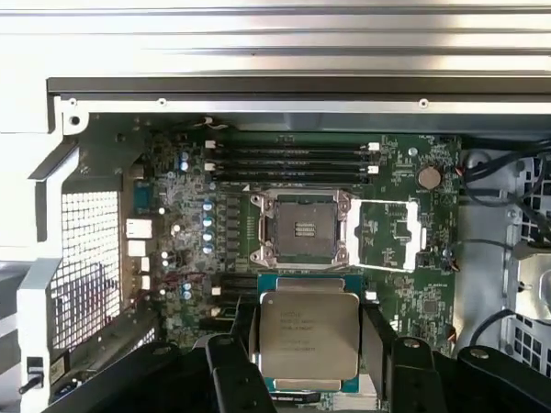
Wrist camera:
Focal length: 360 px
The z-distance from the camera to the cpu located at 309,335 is 16cm.
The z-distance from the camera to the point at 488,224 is 35cm.
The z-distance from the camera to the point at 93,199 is 28cm.
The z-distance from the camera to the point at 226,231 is 35cm.
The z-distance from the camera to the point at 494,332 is 36cm.
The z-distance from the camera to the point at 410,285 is 35cm.
